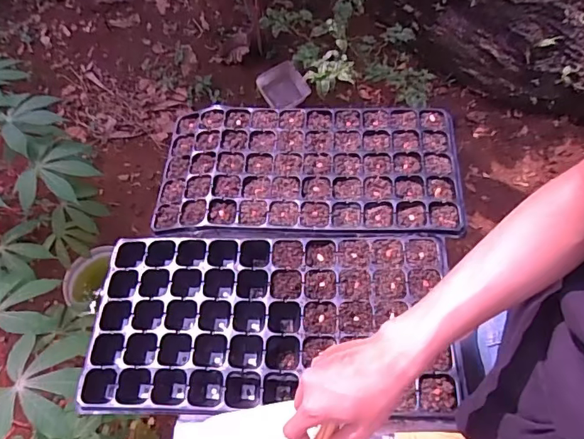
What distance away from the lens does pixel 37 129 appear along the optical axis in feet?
3.843

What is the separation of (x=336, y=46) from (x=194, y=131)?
605 millimetres

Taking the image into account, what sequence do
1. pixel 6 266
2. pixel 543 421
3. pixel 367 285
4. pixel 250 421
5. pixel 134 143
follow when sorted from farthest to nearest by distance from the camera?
pixel 134 143 > pixel 6 266 > pixel 367 285 > pixel 250 421 > pixel 543 421

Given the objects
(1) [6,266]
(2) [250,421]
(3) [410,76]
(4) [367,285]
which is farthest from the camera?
(3) [410,76]

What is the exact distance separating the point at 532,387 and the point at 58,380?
2.276 feet

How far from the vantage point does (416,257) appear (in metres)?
0.739

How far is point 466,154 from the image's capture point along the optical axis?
6.672ft

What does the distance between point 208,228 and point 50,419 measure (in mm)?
385

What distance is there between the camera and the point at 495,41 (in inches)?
79.89

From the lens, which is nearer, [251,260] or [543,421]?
[543,421]

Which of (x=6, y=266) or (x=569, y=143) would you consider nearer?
(x=6, y=266)

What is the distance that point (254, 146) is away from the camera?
878mm

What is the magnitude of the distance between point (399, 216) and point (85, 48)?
1888 mm

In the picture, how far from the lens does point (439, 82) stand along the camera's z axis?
7.181 feet

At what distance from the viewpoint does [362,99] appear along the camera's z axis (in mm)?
2041

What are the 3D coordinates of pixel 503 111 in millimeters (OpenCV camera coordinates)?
(953, -487, 2151)

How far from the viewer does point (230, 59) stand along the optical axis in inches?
78.71

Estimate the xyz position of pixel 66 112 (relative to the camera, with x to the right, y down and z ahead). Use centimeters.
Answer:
(-91.2, -43.4, 193.9)

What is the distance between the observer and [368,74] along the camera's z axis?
1346mm

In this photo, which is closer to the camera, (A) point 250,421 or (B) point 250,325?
(A) point 250,421

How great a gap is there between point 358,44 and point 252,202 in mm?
806

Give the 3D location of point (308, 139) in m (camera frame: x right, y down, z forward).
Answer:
(0.029, -0.147, 0.880)

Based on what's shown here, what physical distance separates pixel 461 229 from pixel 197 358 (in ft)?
1.481
